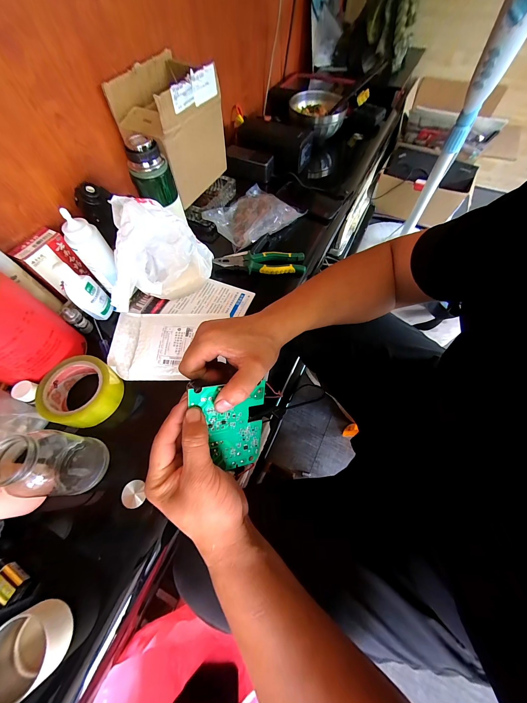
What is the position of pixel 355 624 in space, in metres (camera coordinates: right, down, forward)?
(0.095, 0.281, 0.251)

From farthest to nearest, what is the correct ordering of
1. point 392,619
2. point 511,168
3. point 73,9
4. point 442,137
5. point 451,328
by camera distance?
point 511,168 > point 442,137 > point 451,328 > point 73,9 > point 392,619

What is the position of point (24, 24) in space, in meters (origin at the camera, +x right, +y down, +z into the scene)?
(-0.315, -0.432, 0.322)

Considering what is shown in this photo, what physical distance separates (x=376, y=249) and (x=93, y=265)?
46.0 cm

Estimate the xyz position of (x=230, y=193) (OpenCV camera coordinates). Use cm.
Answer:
(-8.3, -39.3, 60.5)

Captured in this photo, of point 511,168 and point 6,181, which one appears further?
point 511,168

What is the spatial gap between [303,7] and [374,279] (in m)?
0.804

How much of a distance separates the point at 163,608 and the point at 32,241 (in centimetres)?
68.6

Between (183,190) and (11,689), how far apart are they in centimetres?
79.8

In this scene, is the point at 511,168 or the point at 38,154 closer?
the point at 38,154

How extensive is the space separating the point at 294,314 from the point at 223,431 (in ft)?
0.512

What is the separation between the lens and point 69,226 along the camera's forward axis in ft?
1.219

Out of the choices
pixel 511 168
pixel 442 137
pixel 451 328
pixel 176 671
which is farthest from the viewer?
pixel 511 168

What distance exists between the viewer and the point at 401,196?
1.024 meters

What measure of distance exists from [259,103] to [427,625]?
139.6 cm

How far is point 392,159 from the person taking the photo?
1.037m

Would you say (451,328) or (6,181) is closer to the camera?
(6,181)

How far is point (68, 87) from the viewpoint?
381 mm

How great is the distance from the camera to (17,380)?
0.363m

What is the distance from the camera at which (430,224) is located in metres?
0.999

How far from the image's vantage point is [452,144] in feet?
2.323

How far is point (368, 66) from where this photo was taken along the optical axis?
2.573ft

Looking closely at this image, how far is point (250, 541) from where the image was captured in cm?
22.0
